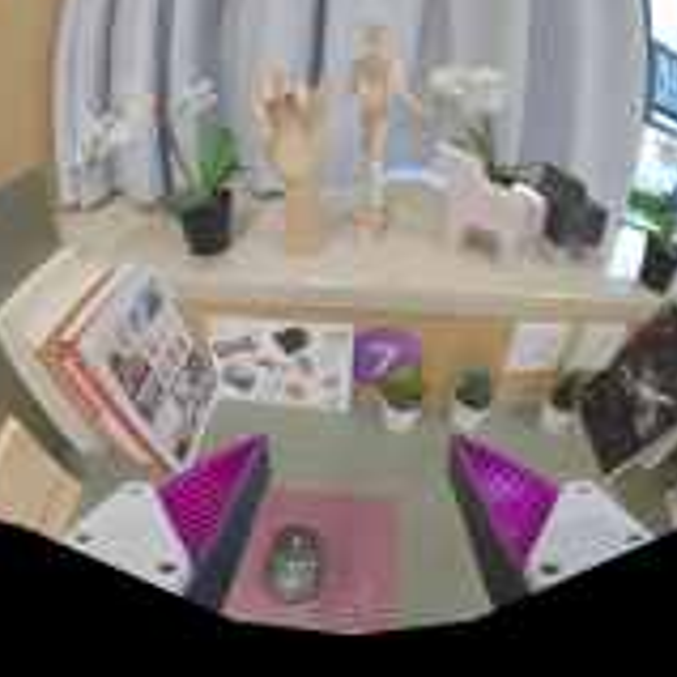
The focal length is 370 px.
the point at column 623, row 193 range from camera	64.8 cm.
the point at column 568, row 347 distance to camera	48.5 cm.
the point at column 415, row 304 camera range	46.5 cm.
the point at column 355, row 585 z-depth	36.7 cm.
estimated depth of the point at column 632, row 142	55.5 cm.
spatial distance the point at column 568, row 347 to the point at column 632, row 142	56.1 cm.
depth of the point at column 406, row 185	74.6 cm.
the point at column 406, row 185–the point at column 623, row 193 distance	55.3 cm.
